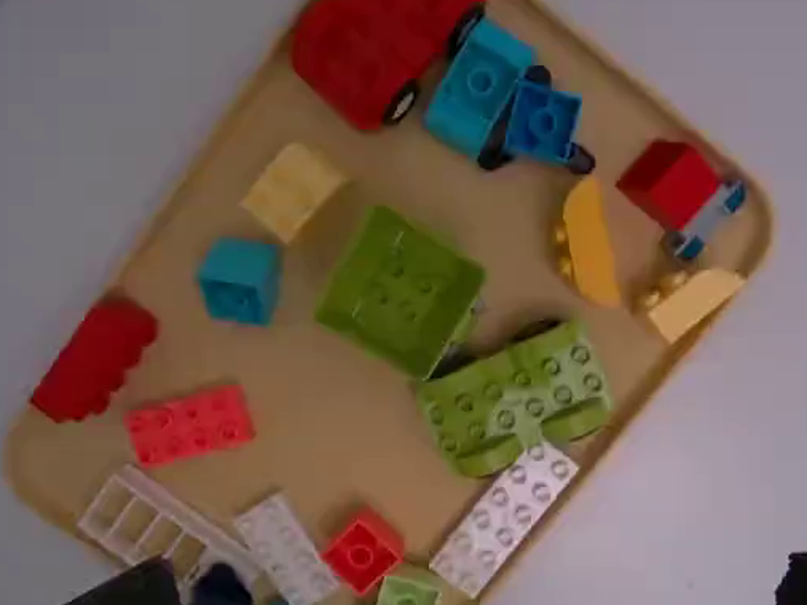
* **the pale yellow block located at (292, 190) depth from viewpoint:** 31.2 cm
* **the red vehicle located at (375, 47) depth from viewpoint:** 29.5 cm
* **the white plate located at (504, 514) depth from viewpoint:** 34.1 cm
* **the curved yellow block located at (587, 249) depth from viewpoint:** 30.4 cm
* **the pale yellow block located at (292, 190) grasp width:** 4.6 cm
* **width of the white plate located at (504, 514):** 3.4 cm
